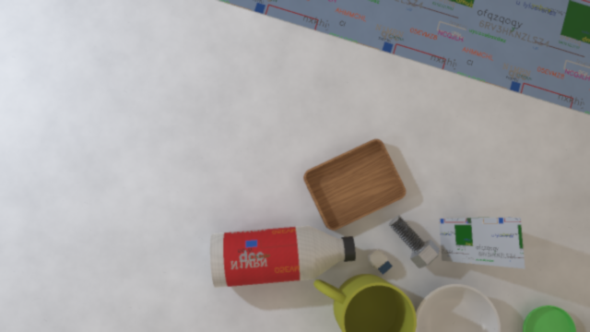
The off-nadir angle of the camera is 6°.
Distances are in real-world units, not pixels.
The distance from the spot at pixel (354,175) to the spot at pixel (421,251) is 12.5 cm.
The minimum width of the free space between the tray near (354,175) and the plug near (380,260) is 4.4 cm.
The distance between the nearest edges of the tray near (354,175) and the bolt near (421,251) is 1.7 cm.
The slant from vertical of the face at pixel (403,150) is 90°.
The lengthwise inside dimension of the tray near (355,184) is 10.6 cm.
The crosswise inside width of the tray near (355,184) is 7.8 cm.
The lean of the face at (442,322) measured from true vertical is 90°.
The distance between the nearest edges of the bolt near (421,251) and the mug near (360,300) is 3.9 cm.
